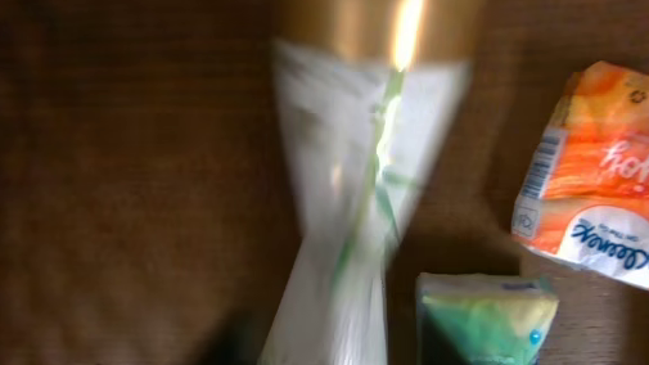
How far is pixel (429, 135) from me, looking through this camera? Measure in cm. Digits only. 19
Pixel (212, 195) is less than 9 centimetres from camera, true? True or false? False
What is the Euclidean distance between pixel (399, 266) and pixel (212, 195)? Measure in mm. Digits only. 94
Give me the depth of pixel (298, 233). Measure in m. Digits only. 0.20
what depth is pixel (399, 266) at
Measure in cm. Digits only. 19
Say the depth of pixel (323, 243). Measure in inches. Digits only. 8
